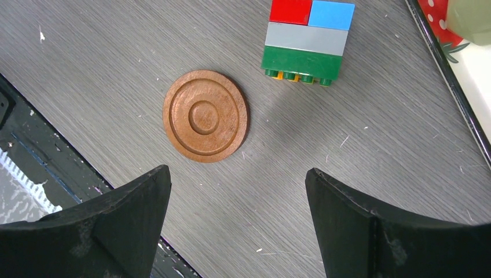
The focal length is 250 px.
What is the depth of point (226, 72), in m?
0.289
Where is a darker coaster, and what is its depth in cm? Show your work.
Position in the image: (205, 108)
Endpoints: (205, 70), (205, 162)
Span in pixels = 162 − 70 = 92 px
Real span ≈ 10.8 cm
Distance from the camera = focal length × real span / span in pixels = 250 × 10.8 / 92 = 29.3 cm
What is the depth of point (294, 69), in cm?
20.8
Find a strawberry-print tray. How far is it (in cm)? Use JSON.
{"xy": [462, 58], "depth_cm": 22.2}
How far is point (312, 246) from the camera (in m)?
0.297
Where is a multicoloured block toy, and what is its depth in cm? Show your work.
Position in the image: (309, 24)
Endpoints: (267, 33), (345, 46)
Span in pixels = √((345 − 267)² + (46 − 33)²) = 79 px
Real span ≈ 6.3 cm
Distance from the camera = focal length × real span / span in pixels = 250 × 6.3 / 79 = 19.9 cm
